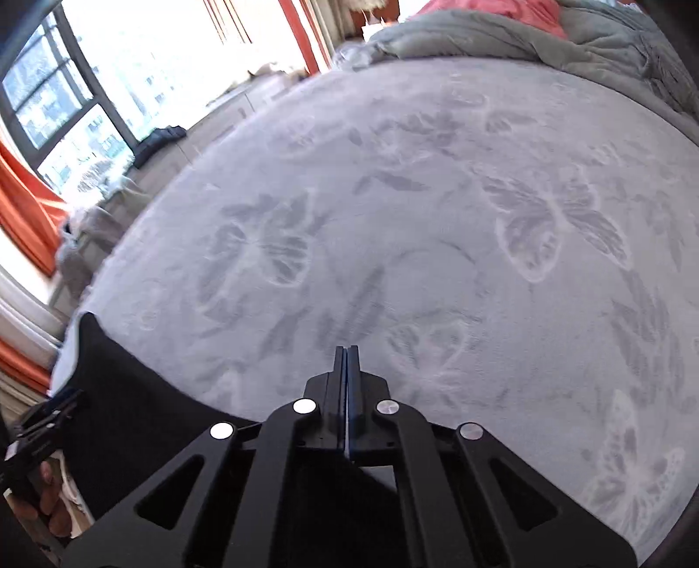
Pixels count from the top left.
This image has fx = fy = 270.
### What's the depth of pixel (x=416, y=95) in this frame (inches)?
Depth: 13.1 in.

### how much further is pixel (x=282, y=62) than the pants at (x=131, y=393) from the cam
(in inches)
About 42.0 in further away.

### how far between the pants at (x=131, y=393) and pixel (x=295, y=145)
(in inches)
Roughly 12.9 in.

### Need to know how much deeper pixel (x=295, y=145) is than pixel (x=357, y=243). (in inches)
4.8 in more distance.

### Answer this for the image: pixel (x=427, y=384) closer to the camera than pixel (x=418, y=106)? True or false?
true

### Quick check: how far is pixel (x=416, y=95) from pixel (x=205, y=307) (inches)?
That's roughly 15.9 in.

